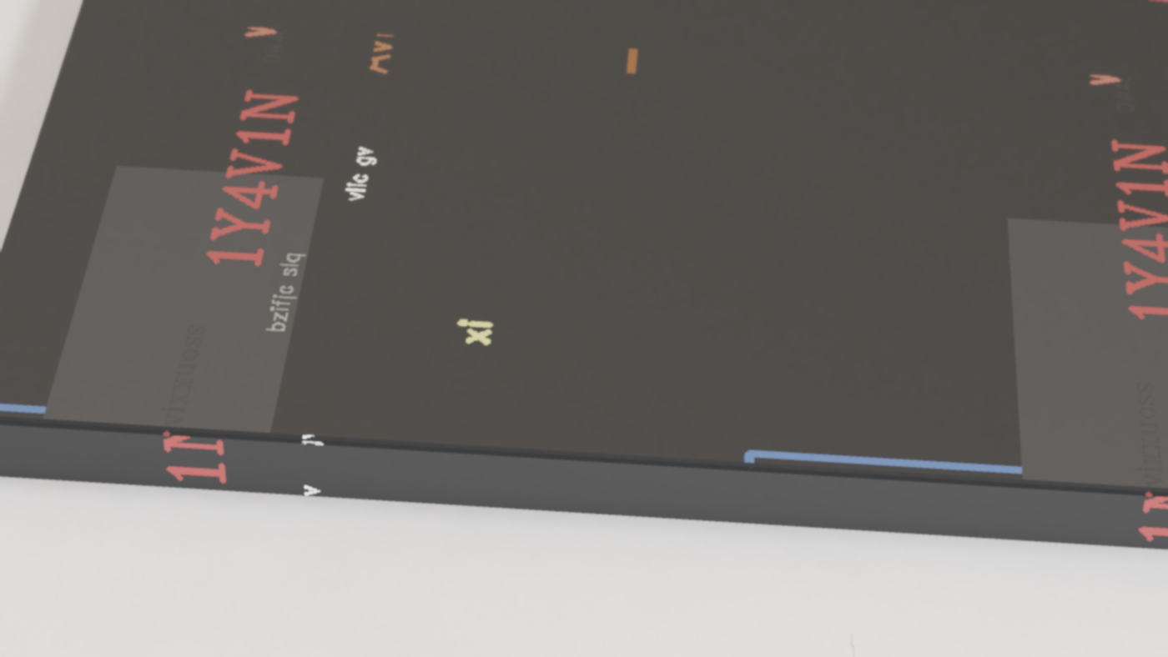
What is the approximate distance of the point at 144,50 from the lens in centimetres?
54.2

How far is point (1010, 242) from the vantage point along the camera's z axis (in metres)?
0.507

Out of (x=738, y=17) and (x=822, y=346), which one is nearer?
(x=822, y=346)

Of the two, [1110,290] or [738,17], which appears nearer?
[1110,290]

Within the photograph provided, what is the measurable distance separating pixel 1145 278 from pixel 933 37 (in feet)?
0.240

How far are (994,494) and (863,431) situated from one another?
0.023m

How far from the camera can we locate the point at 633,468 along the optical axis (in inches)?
18.42

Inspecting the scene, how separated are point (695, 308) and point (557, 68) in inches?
2.69

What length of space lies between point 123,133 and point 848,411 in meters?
0.140

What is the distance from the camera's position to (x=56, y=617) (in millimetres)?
457

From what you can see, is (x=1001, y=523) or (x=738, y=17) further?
(x=738, y=17)

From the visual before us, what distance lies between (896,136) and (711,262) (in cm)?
4.8

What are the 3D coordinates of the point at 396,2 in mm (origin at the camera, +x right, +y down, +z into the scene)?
(-35, -60, 555)

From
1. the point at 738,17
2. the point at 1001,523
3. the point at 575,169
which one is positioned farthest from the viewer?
the point at 738,17

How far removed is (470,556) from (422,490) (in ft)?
0.047

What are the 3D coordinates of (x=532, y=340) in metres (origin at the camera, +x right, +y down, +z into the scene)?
(-0.008, 0.002, 0.487)

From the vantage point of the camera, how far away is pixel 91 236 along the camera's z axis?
0.504 meters

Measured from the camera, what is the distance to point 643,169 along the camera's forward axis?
1.706 ft

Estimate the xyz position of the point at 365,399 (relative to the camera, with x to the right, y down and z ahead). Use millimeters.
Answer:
(-35, 11, 476)

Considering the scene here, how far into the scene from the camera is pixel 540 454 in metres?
0.469

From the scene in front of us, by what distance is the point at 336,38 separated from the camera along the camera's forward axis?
0.546 metres

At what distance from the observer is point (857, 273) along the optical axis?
50.1cm

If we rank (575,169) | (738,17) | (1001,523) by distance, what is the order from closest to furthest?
(1001,523) → (575,169) → (738,17)
